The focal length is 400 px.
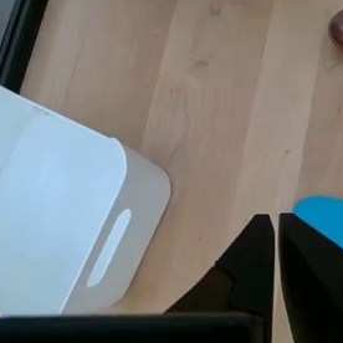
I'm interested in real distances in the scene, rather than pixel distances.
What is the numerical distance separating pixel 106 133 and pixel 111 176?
4.4cm

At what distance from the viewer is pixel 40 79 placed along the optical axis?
43.0cm

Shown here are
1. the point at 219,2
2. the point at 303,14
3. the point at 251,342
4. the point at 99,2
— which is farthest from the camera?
the point at 99,2

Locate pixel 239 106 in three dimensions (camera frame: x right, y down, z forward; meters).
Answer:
(0.055, -0.053, 0.322)

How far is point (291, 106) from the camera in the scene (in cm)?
30.2

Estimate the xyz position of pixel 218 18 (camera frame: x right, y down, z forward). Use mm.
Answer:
(41, -136, 348)

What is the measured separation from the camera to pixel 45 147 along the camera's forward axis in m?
0.397

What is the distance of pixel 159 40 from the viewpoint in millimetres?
372

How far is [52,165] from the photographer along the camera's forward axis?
391mm

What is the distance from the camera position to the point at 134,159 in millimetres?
277

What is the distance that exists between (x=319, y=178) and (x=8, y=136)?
287 millimetres

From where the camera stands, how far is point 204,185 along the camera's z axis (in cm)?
32.3

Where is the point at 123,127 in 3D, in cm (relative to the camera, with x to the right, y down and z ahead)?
(-4.1, -4.0, 37.0)

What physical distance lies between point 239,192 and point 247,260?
23.6 cm

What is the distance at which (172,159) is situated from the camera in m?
0.342

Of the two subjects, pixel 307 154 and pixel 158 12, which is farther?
pixel 158 12

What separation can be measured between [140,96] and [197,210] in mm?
119

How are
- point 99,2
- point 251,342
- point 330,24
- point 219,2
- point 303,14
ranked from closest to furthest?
point 251,342, point 330,24, point 303,14, point 219,2, point 99,2

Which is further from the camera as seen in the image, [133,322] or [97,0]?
[97,0]

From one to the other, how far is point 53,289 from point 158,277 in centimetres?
8.6

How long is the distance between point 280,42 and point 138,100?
0.135 m

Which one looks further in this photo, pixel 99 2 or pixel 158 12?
pixel 99 2

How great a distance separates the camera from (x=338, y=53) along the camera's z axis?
29.2 cm
